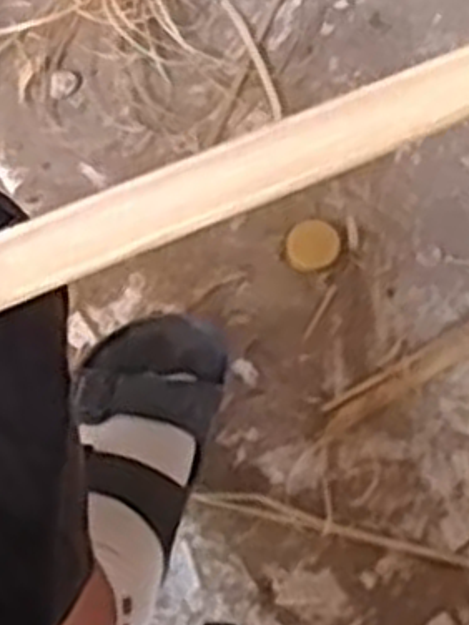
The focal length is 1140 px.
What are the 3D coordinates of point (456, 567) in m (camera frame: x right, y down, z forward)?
(0.148, 0.167, 0.778)

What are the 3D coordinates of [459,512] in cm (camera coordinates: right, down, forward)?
(15.3, 13.4, 78.8)

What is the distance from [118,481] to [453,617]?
23.5cm

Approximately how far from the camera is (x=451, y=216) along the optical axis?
2.775 ft

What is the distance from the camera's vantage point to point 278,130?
0.368 meters

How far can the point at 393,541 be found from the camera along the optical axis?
2.579 ft

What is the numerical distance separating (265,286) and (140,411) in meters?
0.136

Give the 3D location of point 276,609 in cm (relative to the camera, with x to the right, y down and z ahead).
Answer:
(2.9, 19.3, 78.7)

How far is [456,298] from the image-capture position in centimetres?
82.7

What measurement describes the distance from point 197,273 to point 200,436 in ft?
0.425

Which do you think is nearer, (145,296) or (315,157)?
(315,157)

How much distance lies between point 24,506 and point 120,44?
53.9 cm

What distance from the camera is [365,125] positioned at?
367 mm

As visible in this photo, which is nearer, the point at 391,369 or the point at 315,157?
the point at 315,157

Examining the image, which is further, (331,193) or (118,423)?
(331,193)

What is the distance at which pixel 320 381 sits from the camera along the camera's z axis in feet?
2.685

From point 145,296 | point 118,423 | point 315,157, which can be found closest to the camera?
point 315,157

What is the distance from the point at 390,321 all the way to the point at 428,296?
0.111ft

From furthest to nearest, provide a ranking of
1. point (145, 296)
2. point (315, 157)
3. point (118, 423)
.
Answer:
point (145, 296) → point (118, 423) → point (315, 157)

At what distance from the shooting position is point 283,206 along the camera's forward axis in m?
0.853

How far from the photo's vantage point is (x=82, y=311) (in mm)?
854

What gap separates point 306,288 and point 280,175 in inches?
18.58

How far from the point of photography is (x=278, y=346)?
83.1 centimetres
